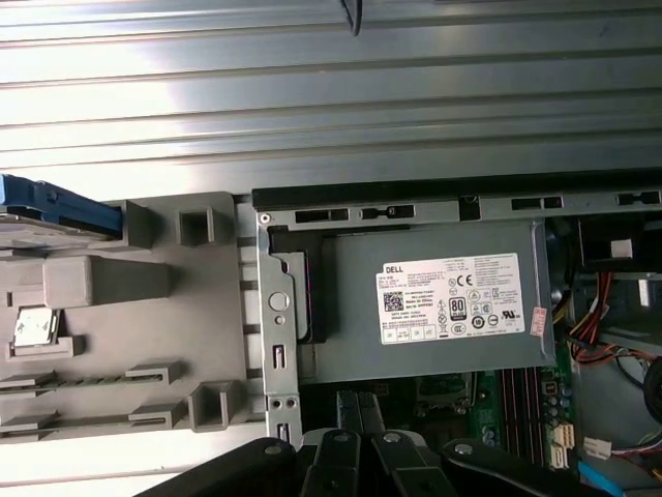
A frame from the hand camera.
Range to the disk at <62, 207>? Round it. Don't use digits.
ten inches

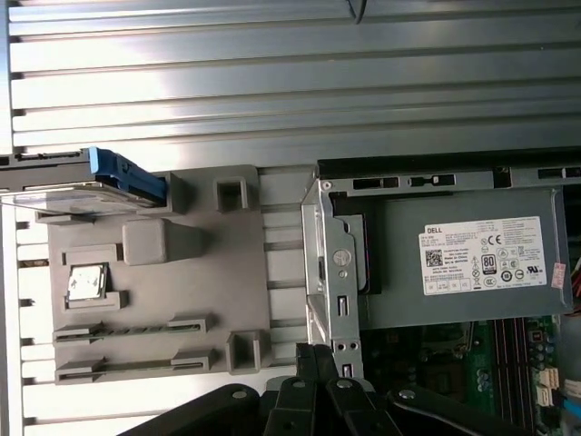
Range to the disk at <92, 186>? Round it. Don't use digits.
nine inches

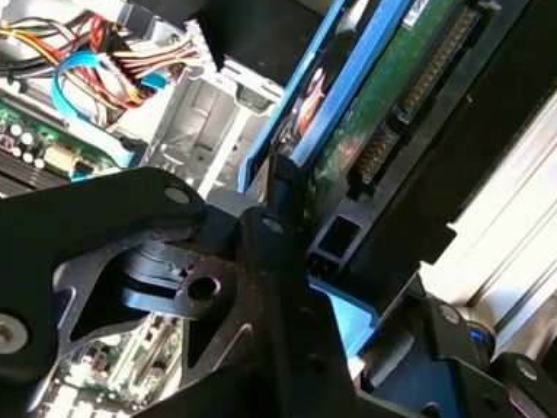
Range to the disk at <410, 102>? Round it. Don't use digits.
four inches

